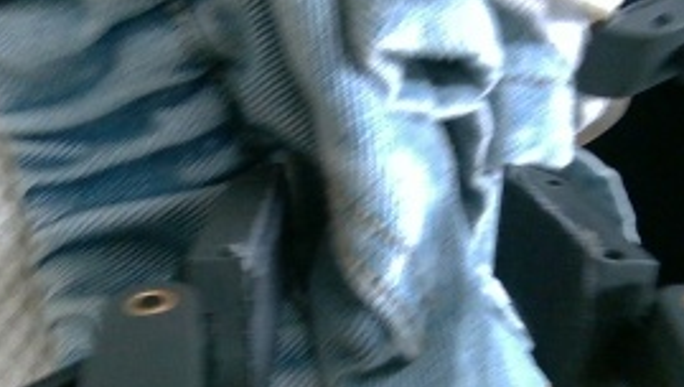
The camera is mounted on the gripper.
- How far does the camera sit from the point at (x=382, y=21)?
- 7.7 cm
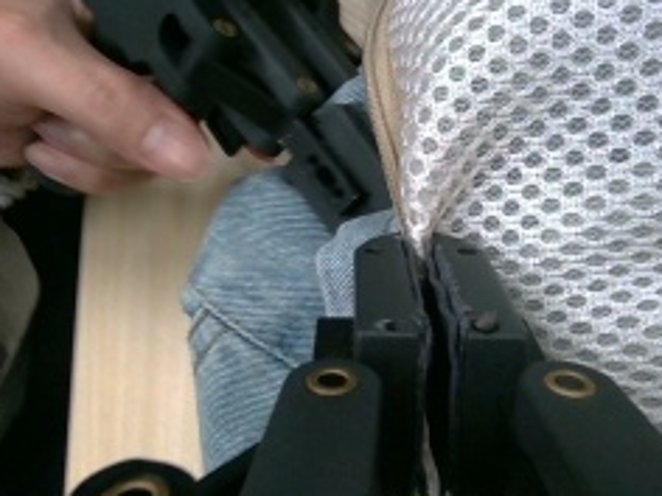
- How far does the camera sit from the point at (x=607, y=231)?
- 12.0 cm
